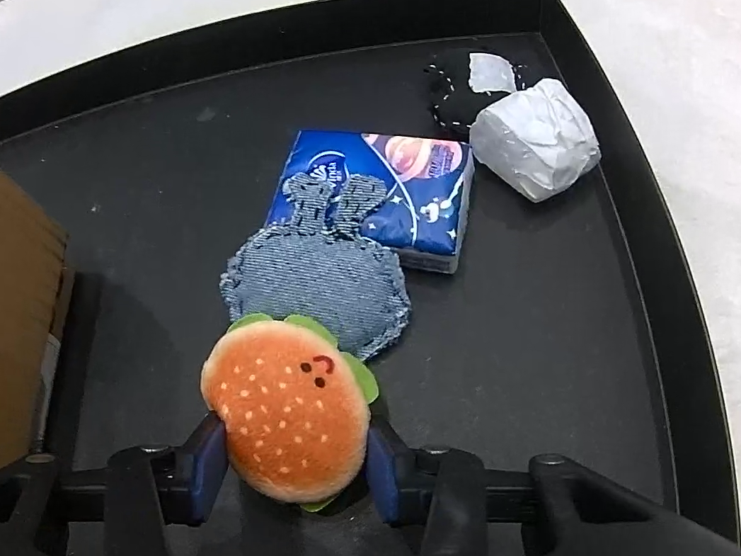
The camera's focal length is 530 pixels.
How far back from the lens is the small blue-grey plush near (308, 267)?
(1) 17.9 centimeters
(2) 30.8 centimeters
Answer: (1)
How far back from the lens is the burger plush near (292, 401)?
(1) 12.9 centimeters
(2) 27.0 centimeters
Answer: (1)
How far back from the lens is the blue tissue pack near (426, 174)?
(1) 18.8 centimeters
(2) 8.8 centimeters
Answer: (1)
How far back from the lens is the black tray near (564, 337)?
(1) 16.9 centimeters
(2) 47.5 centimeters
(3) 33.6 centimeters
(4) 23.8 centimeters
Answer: (1)
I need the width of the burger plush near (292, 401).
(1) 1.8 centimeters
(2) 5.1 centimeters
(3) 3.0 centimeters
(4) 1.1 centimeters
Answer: (2)
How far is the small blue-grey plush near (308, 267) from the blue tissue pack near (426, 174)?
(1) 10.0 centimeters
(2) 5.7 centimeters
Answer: (2)
